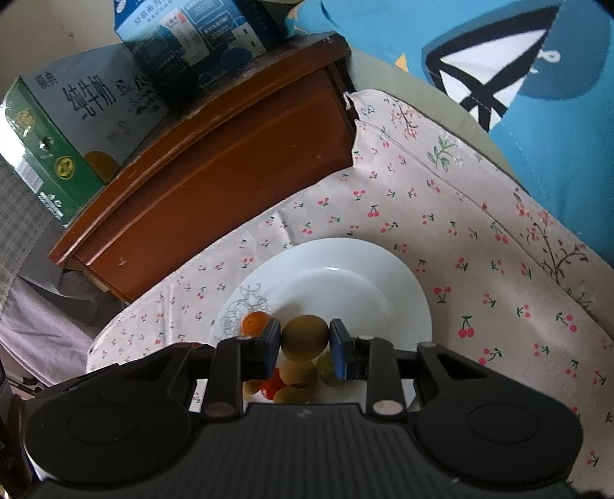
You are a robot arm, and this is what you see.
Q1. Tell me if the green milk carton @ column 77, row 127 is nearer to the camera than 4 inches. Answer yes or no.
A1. No.

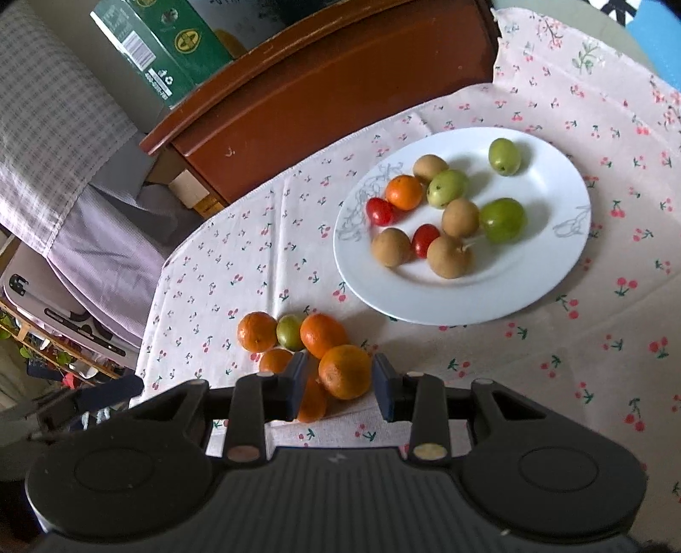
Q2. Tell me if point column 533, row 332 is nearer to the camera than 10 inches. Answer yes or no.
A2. Yes.

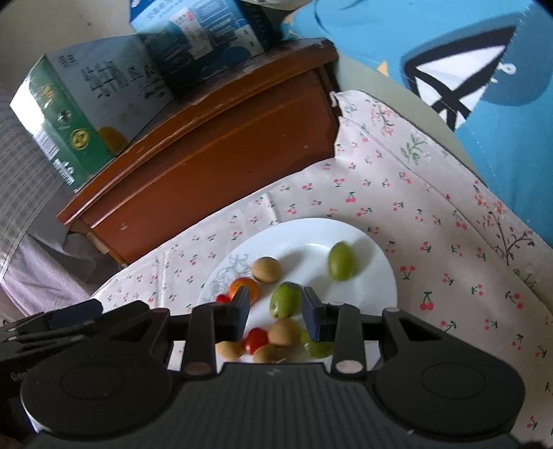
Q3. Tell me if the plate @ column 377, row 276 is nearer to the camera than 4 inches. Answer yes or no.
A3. No.

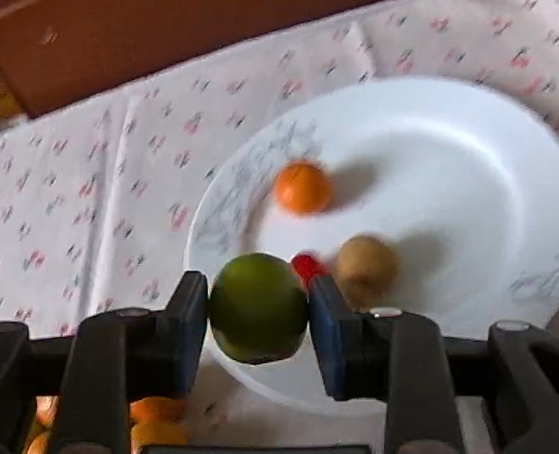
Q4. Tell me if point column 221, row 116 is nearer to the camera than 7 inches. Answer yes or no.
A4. No.

